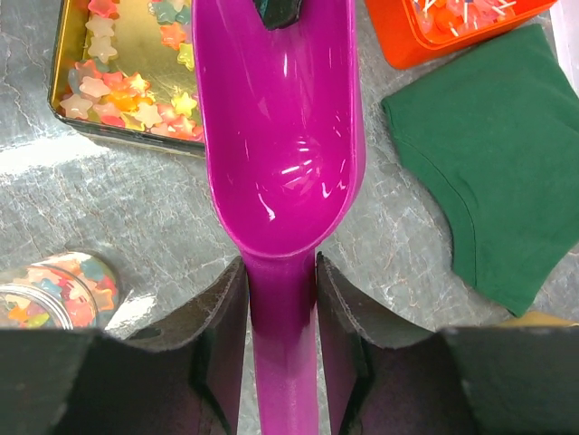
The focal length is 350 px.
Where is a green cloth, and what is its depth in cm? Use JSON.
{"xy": [485, 129], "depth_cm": 38.2}
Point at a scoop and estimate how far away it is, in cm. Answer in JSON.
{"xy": [280, 90], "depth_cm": 13.9}
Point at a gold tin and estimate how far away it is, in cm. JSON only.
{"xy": [143, 54], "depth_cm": 30.3}
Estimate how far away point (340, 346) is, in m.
0.08
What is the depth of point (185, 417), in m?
0.06
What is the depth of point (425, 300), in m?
0.39
